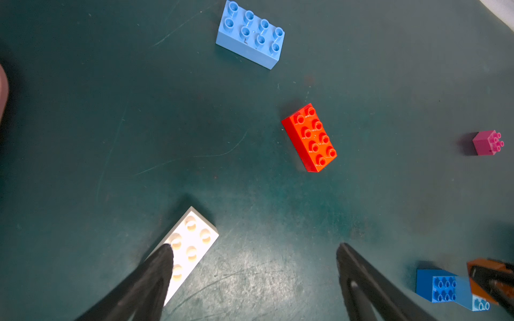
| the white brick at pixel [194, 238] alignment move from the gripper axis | Left 4.8cm / down 3.2cm |
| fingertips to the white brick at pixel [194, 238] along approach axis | 3.8cm |
